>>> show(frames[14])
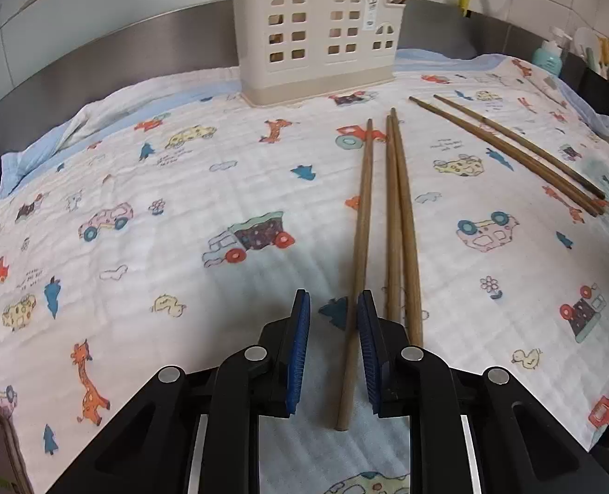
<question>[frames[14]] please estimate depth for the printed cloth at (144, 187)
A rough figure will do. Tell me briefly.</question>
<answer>Close to 20 centimeters.</answer>
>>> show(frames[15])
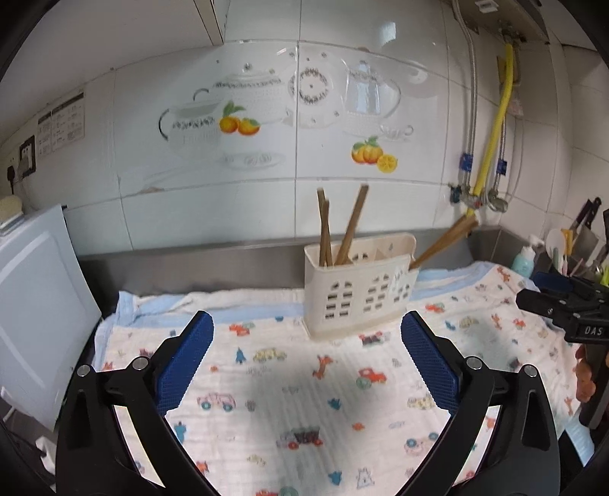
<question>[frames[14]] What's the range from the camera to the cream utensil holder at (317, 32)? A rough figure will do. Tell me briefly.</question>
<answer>Roughly 22 centimeters.</answer>
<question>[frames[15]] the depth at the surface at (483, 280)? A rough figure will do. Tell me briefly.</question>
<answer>49 centimeters.</answer>
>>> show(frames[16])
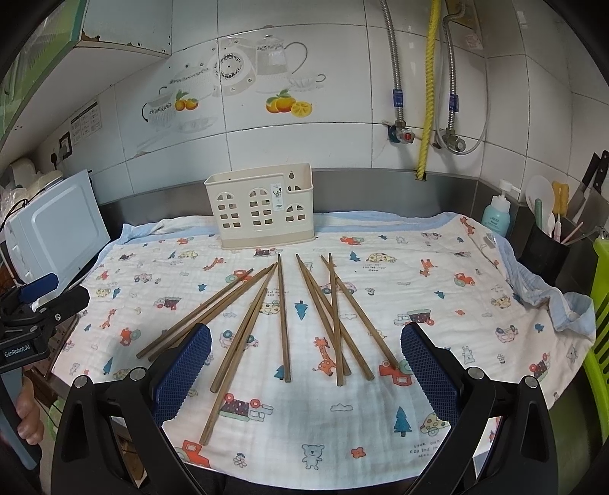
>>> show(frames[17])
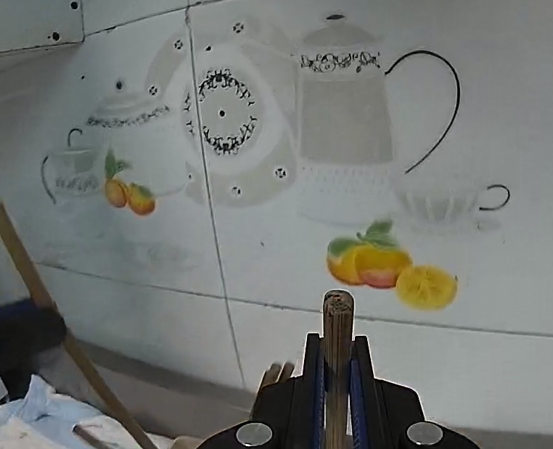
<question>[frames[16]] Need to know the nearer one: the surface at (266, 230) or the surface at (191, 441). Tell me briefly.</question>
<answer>The surface at (191, 441), by the look of it.</answer>
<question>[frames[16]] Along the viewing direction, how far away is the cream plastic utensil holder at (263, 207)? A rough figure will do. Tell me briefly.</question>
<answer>Approximately 41 centimeters.</answer>
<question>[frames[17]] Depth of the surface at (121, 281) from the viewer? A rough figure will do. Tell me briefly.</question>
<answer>It's roughly 46 centimeters from the lens.</answer>
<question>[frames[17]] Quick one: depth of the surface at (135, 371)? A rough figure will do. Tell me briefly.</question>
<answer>Estimated at 48 centimeters.</answer>
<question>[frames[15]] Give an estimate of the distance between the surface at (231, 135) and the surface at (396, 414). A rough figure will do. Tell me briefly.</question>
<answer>Around 47 centimeters, point to point.</answer>
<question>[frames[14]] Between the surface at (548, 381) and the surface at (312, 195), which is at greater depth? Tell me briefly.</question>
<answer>The surface at (312, 195) is further away.</answer>
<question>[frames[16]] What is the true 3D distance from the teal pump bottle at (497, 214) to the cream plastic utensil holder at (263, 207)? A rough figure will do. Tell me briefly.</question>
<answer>I get 48 centimeters.</answer>
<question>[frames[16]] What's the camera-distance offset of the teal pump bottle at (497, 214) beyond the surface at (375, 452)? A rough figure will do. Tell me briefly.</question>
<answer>21 centimeters more distance.</answer>
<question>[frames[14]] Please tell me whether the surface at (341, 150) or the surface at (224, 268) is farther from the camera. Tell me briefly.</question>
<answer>The surface at (341, 150) is the more distant one.</answer>
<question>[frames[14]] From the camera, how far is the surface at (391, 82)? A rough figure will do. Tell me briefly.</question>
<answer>Maybe 30 centimeters.</answer>
